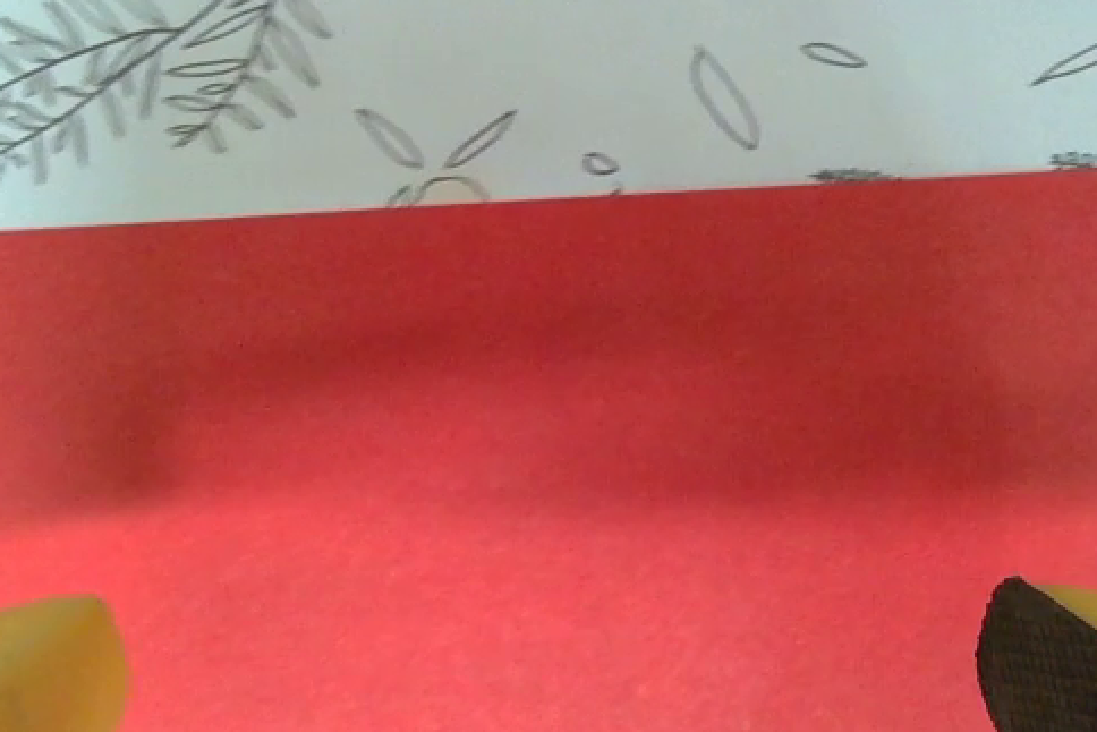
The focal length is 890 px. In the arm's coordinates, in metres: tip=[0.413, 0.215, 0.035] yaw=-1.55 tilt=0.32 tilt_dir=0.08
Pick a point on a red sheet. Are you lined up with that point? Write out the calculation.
Red sheet: at (542, 501)
Where the gripper would land: (560, 551)
Gap right in the picture ≈ -0.002 m
Gap up in the picture ≈ 0.007 m
Picture right, in the arm's axes = (cos(yaw), sin(yaw)) = (cos(-1.55), sin(-1.55)) = (0.021, -1.000)
Picture up, in the arm's axes = (-sin(yaw), cos(yaw)) = (1.000, 0.021)
Move = gap right × picture right + gap up × picture up = -0.002 × (0.021, -1.000) + 0.007 × (1.000, 0.021) = (0.007, 0.002) m
Target = tip + move = (0.413, 0.215) + (0.007, 0.002) = (0.420, 0.217) m
Distance to move = √(0.007² + 0.002²) = 0.007 m
Lined up (within 0.02 m)? 0.007 < 0.02, so yes
